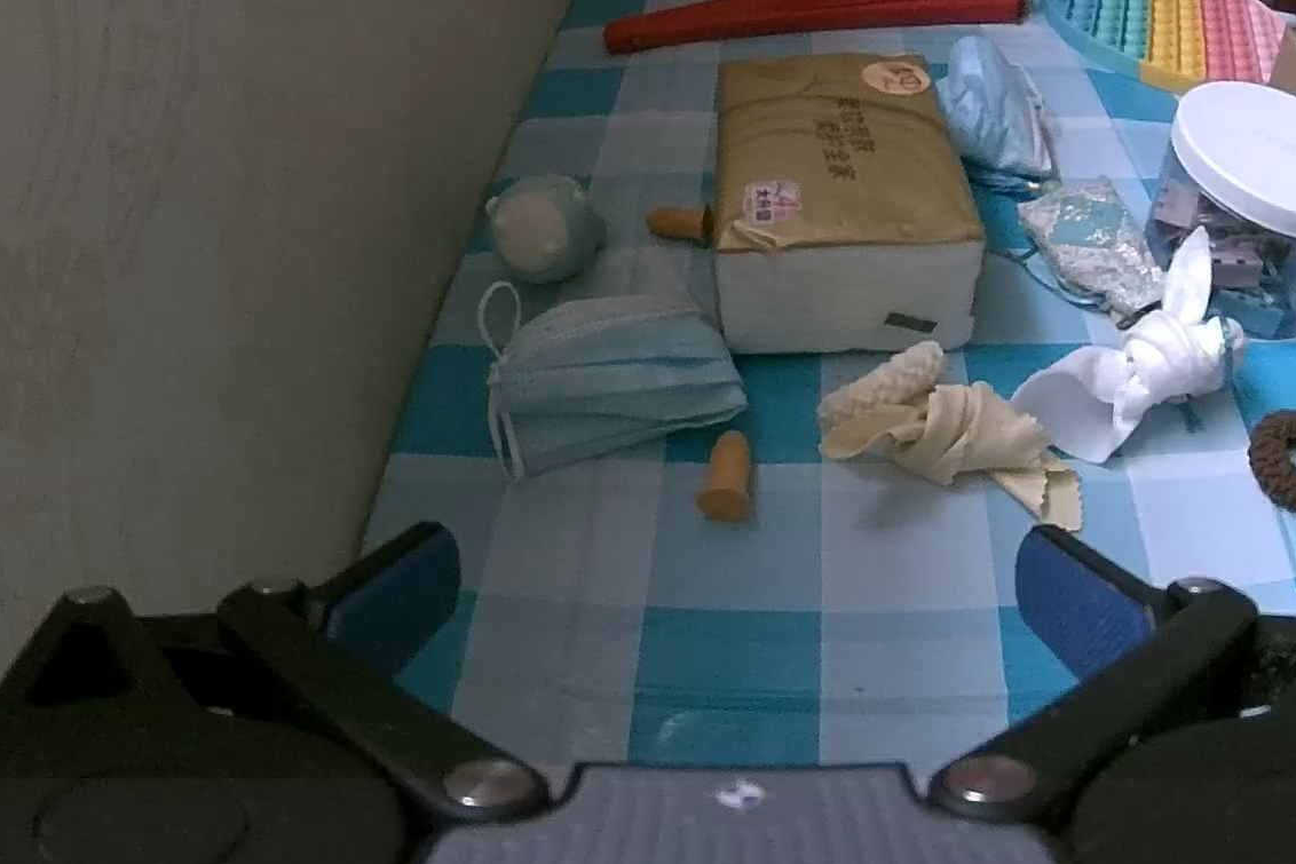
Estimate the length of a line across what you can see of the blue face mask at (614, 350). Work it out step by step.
True size ≈ 8.1 cm
Edge pixels: (487, 387), (709, 323)
Size in the image = √((709 − 487)² + (387 − 323)²) = 231 px
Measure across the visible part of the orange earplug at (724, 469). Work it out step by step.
True size ≈ 3.0 cm
Edge pixels: (724, 433), (724, 521)
Size in the image = 521 − 433 = 88 px
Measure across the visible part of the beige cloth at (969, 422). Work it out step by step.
True size ≈ 3.4 cm
Edge pixels: (951, 483), (981, 383)
Size in the image = √((981 − 951)² + (483 − 383)²) = 104 px
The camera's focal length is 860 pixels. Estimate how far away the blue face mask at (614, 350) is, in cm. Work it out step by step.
Depth = focal length × true size ÷ size in the image = 860 × 8.1 ÷ 231 = 30.2 cm
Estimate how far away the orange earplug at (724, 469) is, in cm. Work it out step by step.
Depth = focal length × true size ÷ size in the image = 860 × 3.0 ÷ 88 = 29.3 cm
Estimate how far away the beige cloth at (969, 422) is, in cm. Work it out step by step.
Depth = focal length × true size ÷ size in the image = 860 × 3.4 ÷ 104 = 28.1 cm
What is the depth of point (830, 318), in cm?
30.7
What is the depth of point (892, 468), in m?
0.29
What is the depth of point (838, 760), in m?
0.22
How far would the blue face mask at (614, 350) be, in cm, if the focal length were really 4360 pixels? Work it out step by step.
Depth = focal length × true size ÷ size in the image = 4360 × 8.1 ÷ 231 = 152.9 cm
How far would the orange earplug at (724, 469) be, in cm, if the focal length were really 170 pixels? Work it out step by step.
Depth = focal length × true size ÷ size in the image = 170 × 3.0 ÷ 88 = 5.8 cm
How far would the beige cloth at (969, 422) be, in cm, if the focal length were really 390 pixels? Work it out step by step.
Depth = focal length × true size ÷ size in the image = 390 × 3.4 ÷ 104 = 12.8 cm
